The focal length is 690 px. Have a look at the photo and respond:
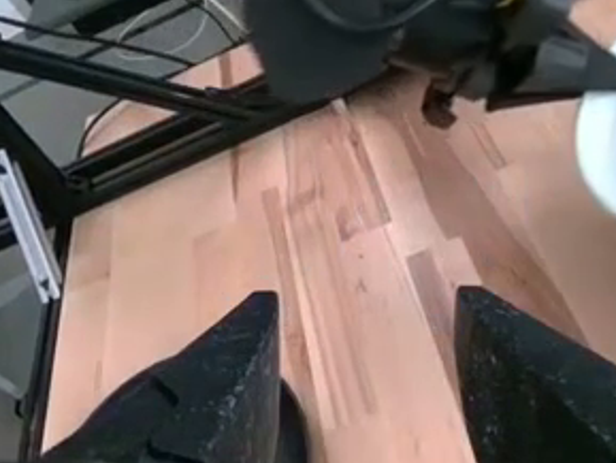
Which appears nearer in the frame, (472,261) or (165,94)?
(472,261)

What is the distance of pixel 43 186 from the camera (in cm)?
71.5

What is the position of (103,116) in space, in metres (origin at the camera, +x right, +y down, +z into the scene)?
(-0.255, -0.144, 0.851)

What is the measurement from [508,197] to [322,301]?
161 millimetres

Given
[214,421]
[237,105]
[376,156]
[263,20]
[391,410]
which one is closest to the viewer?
[214,421]

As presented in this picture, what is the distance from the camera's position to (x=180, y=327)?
0.571 m

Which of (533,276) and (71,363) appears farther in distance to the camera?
(71,363)

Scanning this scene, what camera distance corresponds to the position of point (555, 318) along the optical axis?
0.445 metres

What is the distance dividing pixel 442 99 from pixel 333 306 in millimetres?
178

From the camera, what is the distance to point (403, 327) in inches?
19.14

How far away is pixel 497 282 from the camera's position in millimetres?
479

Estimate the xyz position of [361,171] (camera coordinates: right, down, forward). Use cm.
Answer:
(4.6, -5.3, 60.5)

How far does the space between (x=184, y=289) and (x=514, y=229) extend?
0.915ft

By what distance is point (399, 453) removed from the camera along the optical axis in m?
0.429

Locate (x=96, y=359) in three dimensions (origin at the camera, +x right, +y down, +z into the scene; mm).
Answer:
(-178, 107, 586)

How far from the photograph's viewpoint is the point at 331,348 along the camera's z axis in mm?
498

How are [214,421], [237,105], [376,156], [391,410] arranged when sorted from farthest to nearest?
[237,105], [376,156], [391,410], [214,421]

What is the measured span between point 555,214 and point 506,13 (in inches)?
7.99

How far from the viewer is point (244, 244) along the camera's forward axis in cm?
60.6

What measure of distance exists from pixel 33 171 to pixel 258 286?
295 mm

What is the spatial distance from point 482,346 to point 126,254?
60.2 cm

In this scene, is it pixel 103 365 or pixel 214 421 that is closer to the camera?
pixel 214 421

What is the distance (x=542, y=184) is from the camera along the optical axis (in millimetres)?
518
